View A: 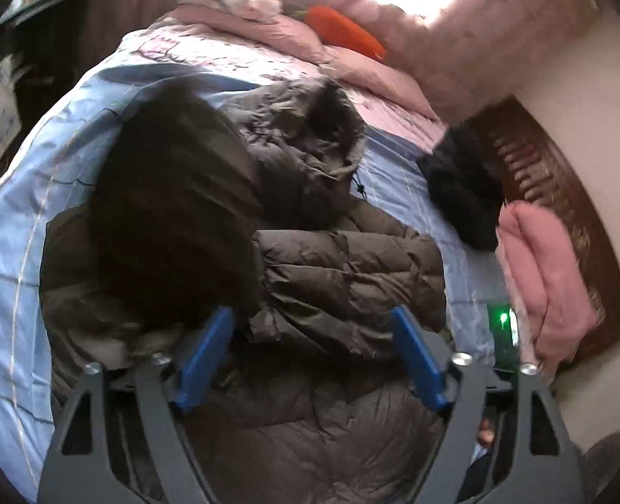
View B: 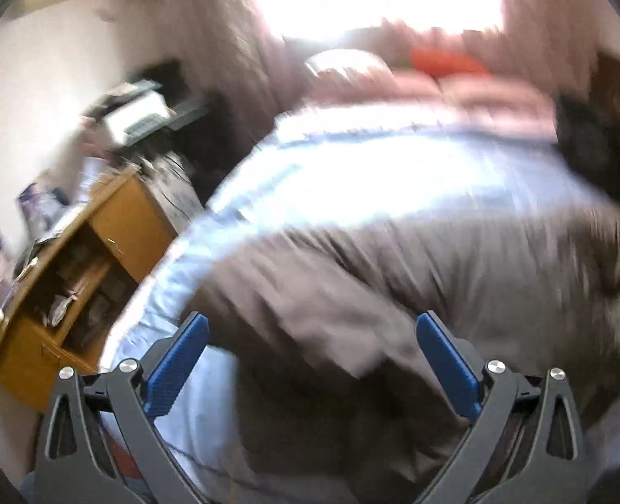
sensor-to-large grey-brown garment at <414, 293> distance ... 7.5 inches
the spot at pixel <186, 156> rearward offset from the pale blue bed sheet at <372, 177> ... 46.3 inches
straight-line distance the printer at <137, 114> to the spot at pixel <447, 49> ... 70.4 inches
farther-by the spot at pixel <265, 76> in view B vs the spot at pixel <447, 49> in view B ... 15.2 inches
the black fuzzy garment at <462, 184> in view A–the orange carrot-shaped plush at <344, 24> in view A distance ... 39.4 inches
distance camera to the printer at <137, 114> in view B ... 39.6 inches
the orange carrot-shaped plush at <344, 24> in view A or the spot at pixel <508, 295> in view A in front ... the spot at pixel <508, 295> in view A
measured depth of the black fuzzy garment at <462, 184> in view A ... 24.9 inches
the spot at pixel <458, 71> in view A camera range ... 43.0 inches
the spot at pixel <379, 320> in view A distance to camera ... 14.4 inches
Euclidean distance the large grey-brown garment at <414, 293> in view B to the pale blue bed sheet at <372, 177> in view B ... 16.3 inches
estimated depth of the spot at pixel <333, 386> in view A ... 12.2 inches
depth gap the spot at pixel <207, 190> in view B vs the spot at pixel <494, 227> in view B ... 64.6 inches
